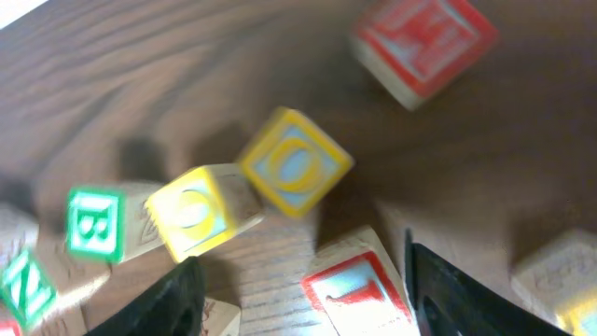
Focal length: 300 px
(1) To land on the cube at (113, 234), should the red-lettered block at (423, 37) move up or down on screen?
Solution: down
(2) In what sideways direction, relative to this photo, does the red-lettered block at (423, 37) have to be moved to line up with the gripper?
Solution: left
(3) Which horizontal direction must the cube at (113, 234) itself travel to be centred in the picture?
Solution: right
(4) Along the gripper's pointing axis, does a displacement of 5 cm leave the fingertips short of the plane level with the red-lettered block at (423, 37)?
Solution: no
